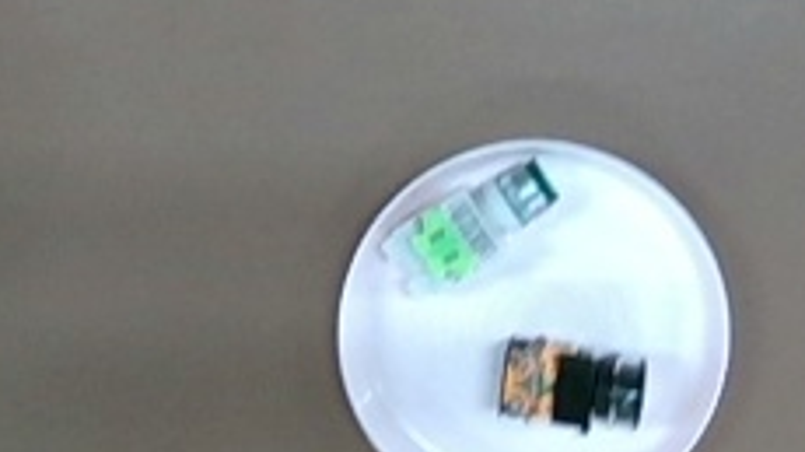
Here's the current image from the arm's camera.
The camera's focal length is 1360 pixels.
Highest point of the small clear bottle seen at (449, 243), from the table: 2.9 cm
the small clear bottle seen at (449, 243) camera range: 62.6 cm
